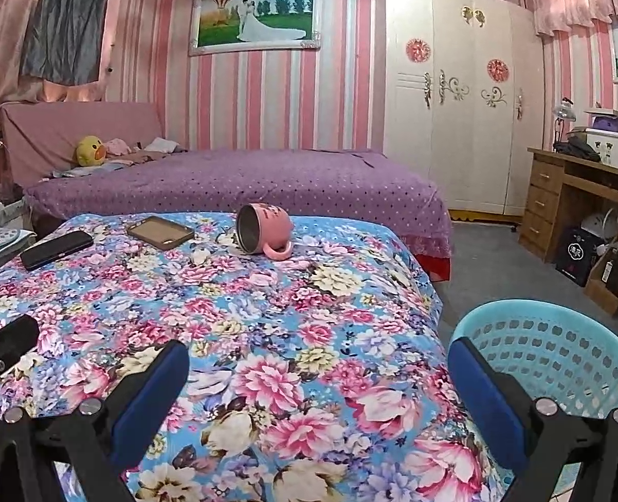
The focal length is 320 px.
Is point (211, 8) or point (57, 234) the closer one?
point (57, 234)

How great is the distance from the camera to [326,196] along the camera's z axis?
3.724 feet

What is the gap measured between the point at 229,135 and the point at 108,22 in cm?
168.2

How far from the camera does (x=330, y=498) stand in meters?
0.149

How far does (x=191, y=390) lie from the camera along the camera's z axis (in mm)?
226

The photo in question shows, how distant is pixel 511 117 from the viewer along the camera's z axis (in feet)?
7.133

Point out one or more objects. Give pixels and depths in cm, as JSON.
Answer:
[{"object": "purple bed", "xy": [254, 182], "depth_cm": 117.7}, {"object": "white wardrobe", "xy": [460, 115], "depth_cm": 222.6}, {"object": "tipped mug", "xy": [263, 228], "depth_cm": 45.4}, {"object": "wooden desk", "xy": [573, 198], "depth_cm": 150.3}, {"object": "basket", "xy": [558, 357], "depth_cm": 31.0}]

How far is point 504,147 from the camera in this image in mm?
2275

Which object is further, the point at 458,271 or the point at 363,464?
the point at 458,271

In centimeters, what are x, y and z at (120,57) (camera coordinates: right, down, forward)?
(-173.7, -174.9, 210.7)

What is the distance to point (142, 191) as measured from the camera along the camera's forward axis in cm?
116.3

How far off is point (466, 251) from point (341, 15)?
2478 mm

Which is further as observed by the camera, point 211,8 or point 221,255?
point 211,8

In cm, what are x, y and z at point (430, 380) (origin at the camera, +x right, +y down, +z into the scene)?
(10.1, 10.9, 23.6)

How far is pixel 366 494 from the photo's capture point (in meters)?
0.151

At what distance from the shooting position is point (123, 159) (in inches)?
78.10

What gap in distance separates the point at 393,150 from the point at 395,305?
2.268 meters

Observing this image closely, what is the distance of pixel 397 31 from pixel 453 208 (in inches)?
61.96
